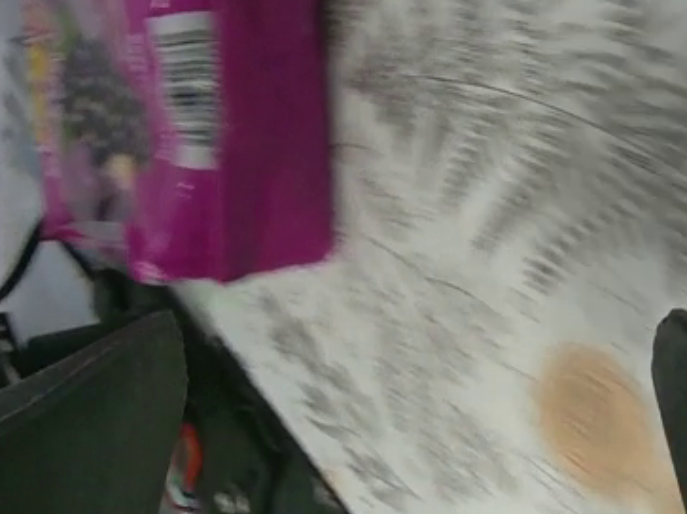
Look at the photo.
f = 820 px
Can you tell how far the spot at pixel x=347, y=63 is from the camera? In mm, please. approximately 273 mm
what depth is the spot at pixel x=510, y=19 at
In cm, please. approximately 21.2 cm
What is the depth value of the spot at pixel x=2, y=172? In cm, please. approximately 64.1 cm
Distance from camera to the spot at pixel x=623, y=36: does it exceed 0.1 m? yes
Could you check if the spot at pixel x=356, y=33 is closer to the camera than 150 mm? no
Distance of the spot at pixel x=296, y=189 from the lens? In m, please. approximately 0.273 m
